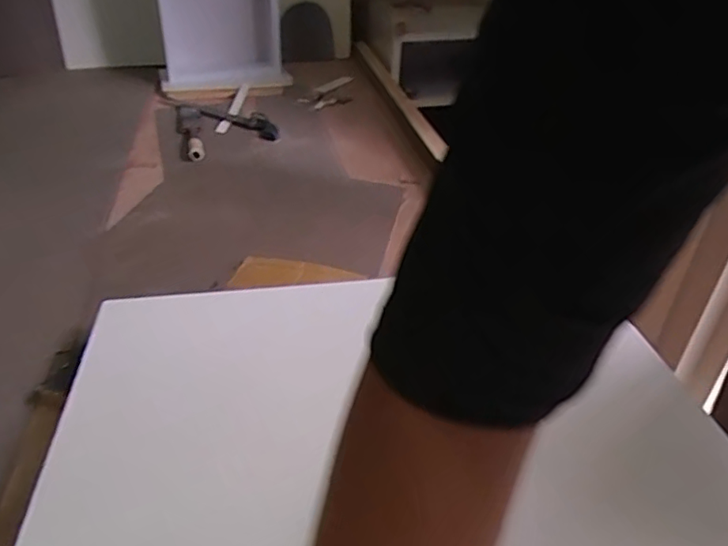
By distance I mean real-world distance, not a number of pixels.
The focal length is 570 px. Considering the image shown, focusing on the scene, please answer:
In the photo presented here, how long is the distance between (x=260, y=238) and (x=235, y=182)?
5.46 inches

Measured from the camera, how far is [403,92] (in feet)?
4.804

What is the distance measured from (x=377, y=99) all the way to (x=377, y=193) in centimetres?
49.1

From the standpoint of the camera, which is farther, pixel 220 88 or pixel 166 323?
pixel 220 88

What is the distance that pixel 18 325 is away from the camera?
4.039ft

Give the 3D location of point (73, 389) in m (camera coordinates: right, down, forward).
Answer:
(-0.295, 0.119, 0.563)

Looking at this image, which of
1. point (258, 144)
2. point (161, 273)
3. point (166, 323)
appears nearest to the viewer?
point (166, 323)

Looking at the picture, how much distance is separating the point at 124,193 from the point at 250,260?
34.5cm

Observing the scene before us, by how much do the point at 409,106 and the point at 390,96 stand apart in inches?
2.10

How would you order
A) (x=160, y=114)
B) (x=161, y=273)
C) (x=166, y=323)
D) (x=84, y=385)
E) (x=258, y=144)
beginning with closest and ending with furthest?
(x=84, y=385) → (x=166, y=323) → (x=161, y=273) → (x=258, y=144) → (x=160, y=114)

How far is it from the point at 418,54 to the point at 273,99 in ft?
1.259

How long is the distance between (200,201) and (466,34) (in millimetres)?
1017

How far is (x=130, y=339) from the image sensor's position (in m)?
0.625

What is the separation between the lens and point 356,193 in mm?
993

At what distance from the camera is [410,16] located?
1.523m

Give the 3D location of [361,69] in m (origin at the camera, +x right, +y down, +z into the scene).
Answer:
(-0.008, -0.538, 1.520)

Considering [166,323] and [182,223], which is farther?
[182,223]

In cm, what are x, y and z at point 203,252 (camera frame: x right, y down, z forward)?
(-25.4, -3.3, 89.0)

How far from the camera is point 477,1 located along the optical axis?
1.626m

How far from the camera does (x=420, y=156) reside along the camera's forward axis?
128.3 cm

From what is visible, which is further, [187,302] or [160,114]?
[160,114]

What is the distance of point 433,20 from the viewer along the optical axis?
1570mm

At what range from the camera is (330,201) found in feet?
3.160
